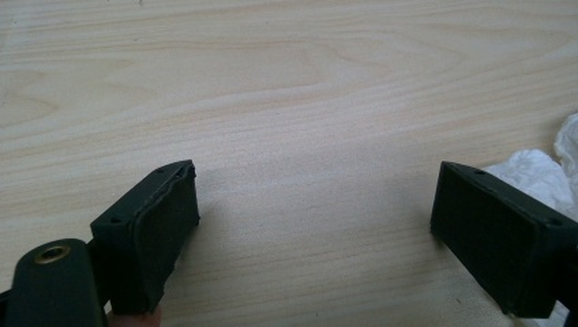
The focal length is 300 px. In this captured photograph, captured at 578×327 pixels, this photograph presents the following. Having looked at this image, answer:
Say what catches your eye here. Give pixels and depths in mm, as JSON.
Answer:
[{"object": "crumpled paper", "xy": [539, 172], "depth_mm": 96}]

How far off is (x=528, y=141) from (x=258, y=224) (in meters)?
0.111

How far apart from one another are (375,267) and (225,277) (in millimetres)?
48

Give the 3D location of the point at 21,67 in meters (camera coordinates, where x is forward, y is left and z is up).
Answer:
(0.137, 0.124, 0.045)

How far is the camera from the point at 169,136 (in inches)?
4.66

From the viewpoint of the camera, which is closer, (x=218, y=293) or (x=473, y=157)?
(x=218, y=293)

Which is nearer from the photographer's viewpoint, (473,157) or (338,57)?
(473,157)

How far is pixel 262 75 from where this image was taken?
0.134m

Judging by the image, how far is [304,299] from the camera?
0.299ft

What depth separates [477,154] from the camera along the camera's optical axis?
114 mm

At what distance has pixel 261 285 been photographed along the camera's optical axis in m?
0.093

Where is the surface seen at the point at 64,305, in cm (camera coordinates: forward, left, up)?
(4.8, 3.6, -2.3)

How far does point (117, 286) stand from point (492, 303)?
0.104 metres

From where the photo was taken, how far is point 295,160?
11.3cm

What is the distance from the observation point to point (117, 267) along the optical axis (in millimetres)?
63

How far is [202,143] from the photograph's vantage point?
0.117 m

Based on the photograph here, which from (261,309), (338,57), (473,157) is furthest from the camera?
(338,57)

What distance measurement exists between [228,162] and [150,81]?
5.7cm
